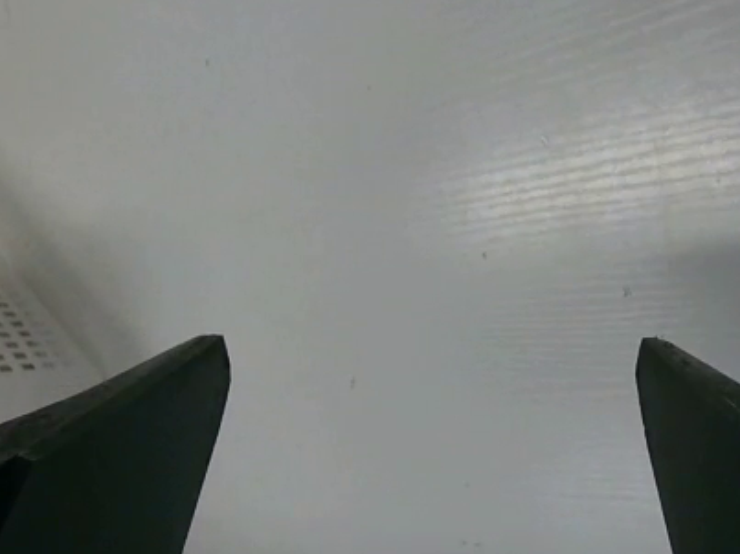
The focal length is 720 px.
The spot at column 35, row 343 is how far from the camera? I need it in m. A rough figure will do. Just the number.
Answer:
0.48
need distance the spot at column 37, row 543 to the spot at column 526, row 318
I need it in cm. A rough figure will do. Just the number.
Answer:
21
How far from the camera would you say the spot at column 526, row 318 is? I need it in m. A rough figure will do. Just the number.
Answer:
0.28
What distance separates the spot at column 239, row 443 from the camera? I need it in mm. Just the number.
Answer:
414
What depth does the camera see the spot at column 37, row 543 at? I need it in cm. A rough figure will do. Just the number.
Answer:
9
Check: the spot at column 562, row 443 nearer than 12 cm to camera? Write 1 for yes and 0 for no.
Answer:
0
